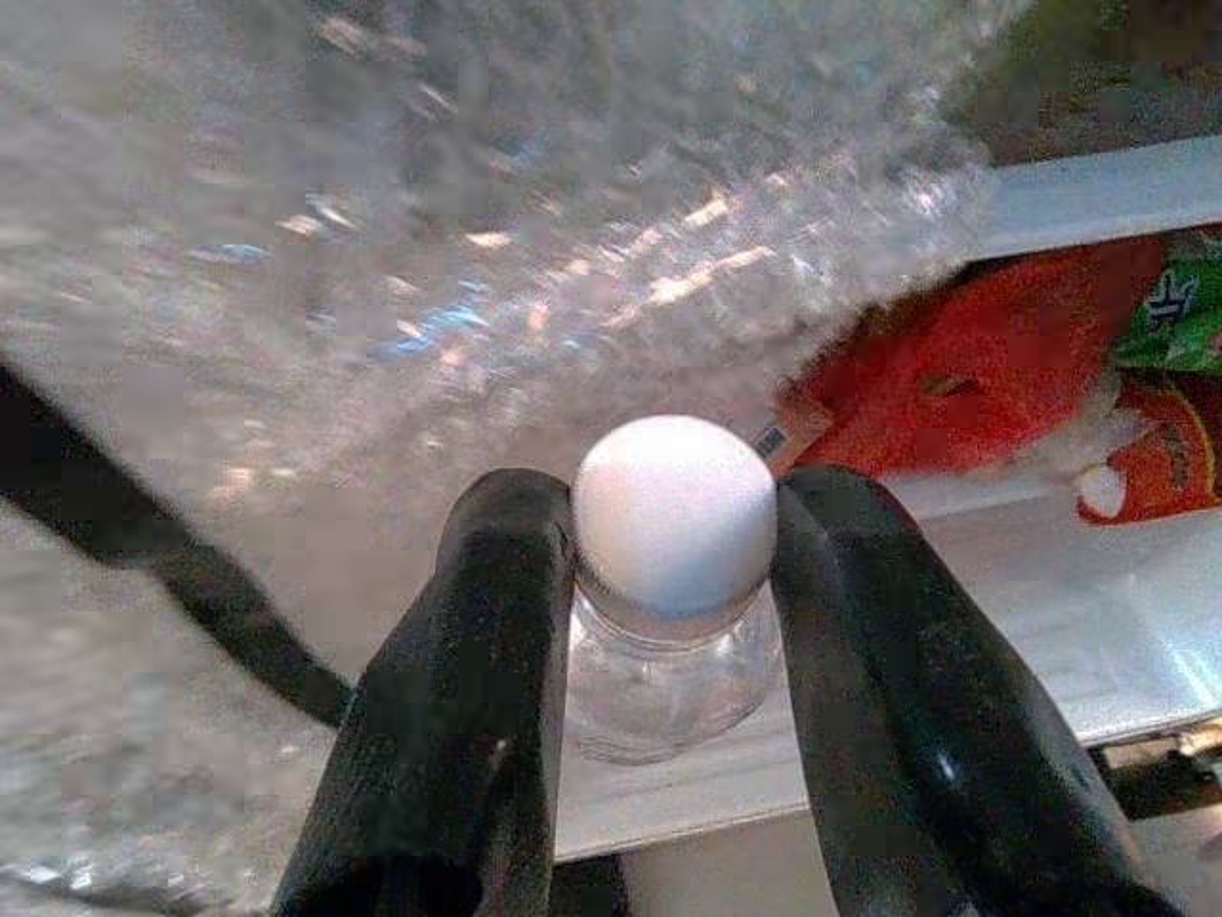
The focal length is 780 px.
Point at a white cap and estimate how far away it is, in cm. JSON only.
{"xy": [673, 495], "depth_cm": 9.3}
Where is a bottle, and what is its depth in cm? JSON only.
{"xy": [673, 631], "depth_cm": 9.3}
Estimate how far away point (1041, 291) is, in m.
0.35
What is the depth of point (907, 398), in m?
0.38
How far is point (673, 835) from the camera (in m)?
0.58
